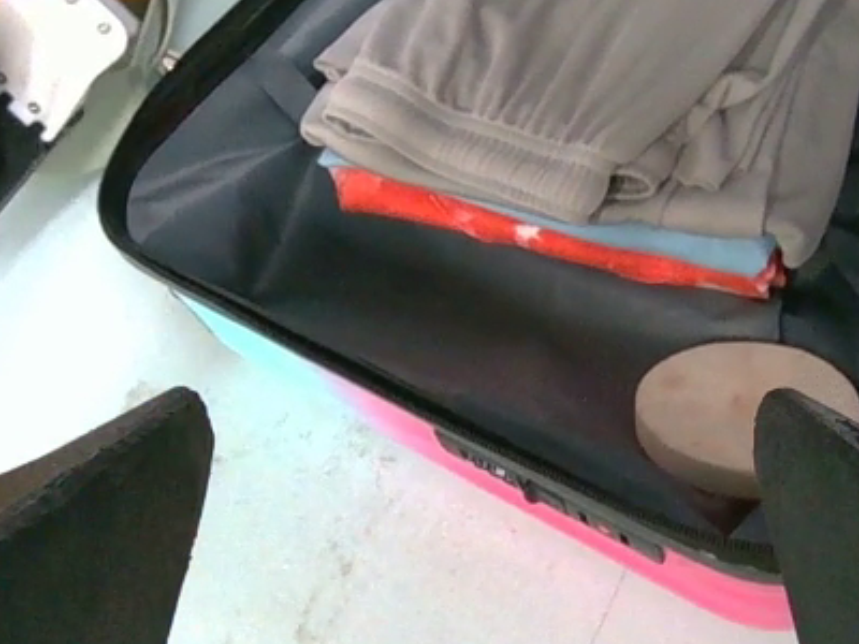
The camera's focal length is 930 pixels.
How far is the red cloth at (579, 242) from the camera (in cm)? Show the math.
Real size ≈ 23.0 cm
Opposite edges: (336, 189), (781, 286)
Size in pixels = √((781 - 336)² + (286 - 189)²) = 455 px
Depth = focal length × real size / size in pixels = 930 × 23.0 / 455 = 47.0 cm
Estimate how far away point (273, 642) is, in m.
0.419
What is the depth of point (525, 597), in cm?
40.7
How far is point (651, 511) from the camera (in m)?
0.312
